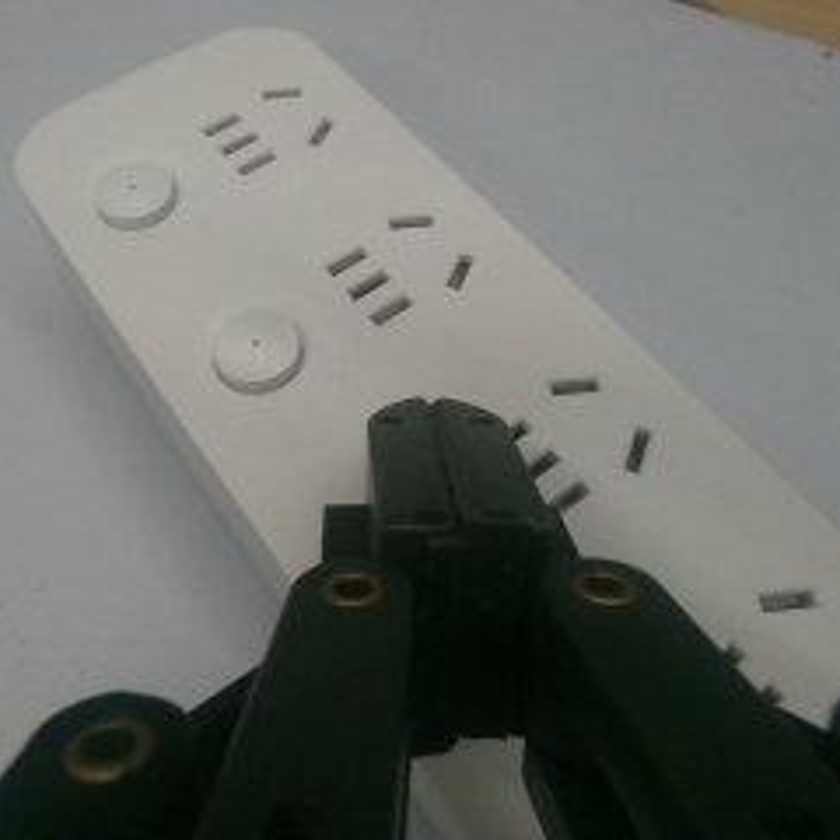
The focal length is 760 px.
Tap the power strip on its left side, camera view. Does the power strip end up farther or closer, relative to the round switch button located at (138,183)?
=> Farther.
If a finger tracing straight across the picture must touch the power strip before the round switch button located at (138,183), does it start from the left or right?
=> Right.
